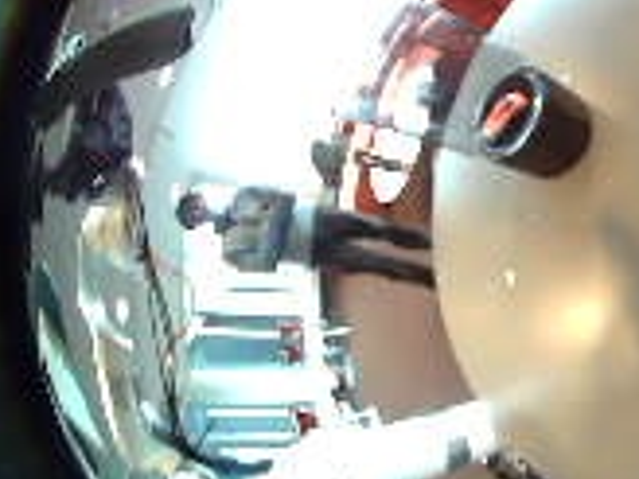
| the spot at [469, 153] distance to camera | 0.27 m |
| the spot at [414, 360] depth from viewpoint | 2.34 m |
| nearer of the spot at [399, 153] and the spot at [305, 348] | the spot at [399, 153] |
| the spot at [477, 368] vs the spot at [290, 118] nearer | the spot at [477, 368] |
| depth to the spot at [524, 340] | 0.31 m |
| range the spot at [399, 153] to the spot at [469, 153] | 1.50 m |
